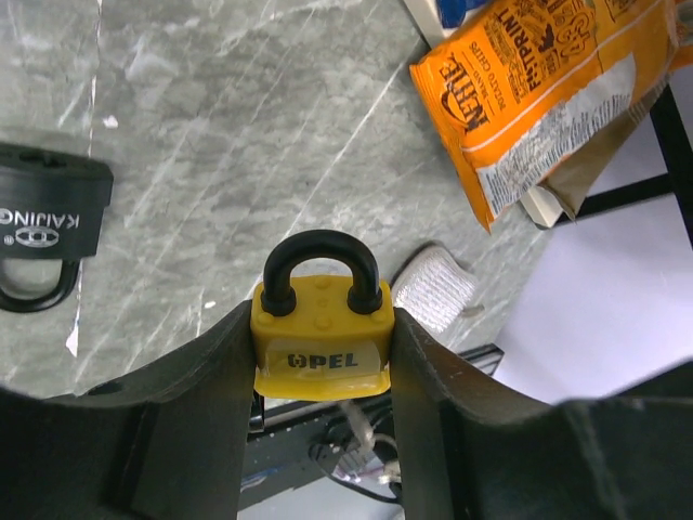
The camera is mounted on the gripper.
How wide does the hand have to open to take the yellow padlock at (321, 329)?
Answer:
1.7 in.
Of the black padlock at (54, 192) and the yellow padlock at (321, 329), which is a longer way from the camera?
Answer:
The black padlock.
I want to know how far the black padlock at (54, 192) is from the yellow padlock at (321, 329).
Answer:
6.0 in.
